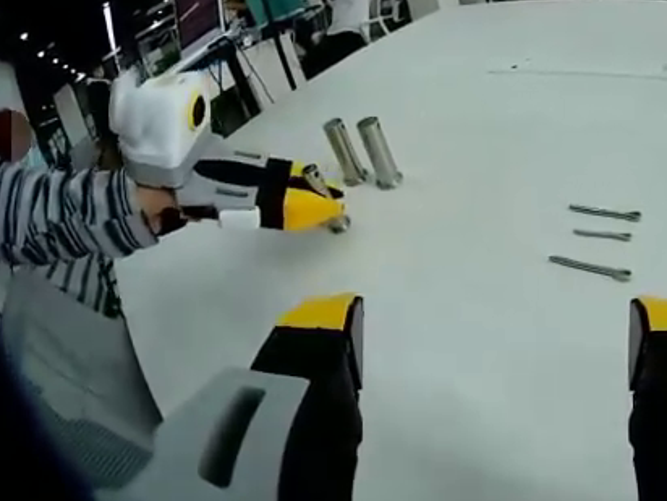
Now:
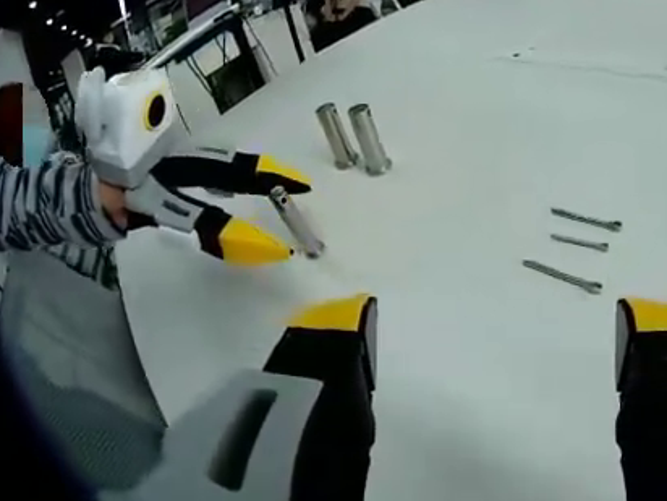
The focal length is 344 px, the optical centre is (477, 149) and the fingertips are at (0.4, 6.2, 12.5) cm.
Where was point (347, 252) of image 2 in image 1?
[362, 262]
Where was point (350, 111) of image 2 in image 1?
[359, 125]
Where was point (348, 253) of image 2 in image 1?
[364, 263]
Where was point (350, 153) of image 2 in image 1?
[359, 169]
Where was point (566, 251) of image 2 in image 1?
[589, 244]
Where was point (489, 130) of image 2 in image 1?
[498, 137]
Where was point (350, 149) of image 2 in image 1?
[359, 166]
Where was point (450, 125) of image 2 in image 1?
[458, 136]
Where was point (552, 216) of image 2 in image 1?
[571, 212]
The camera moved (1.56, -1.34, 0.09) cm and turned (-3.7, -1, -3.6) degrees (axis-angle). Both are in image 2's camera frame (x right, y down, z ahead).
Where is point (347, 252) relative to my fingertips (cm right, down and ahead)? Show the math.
Same point in image 1: (362, 262)
Lens distortion: too large to triangulate
Estimated depth ~ 23.3 cm
Right of the camera ~ -9.6 cm
Down from the camera ~ 7.5 cm
Offset = (right, down, depth) - fingertips = (-9.6, 7.5, 23.3) - (0.4, 6.2, 12.5) = (-10.0, 1.3, 10.8) cm
Between the fingers? no
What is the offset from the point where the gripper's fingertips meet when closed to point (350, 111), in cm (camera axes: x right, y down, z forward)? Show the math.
Same point in image 1: (359, 125)
Lens distortion: too large to triangulate
Estimated depth ~ 27.8 cm
Right of the camera ~ -10.8 cm
Down from the camera ~ -3.3 cm
Offset = (right, down, depth) - fingertips = (-10.8, -3.3, 27.8) - (0.4, 6.2, 12.5) = (-11.2, -9.5, 15.3) cm
Between the fingers? no
